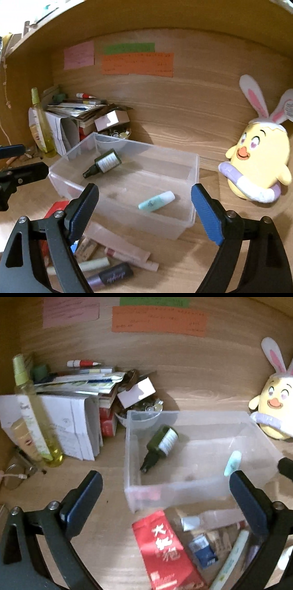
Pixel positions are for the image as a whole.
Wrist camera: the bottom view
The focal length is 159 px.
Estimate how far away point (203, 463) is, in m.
0.301
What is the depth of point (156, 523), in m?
0.187
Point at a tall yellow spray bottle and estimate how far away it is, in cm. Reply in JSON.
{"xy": [35, 415], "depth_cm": 18.8}
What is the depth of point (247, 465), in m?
0.300
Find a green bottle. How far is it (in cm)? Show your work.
Pixel: (160, 443)
Edge pixels: (142, 472), (172, 427)
Size in pixels = √((172 − 142)² + (472 − 427)²) = 54 px
True size ≈ 9.5 cm
Distance = focal length × true size / size in pixels = 159 × 9.5 / 54 = 28.0 cm
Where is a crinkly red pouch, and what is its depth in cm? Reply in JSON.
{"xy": [166, 550], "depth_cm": 15.4}
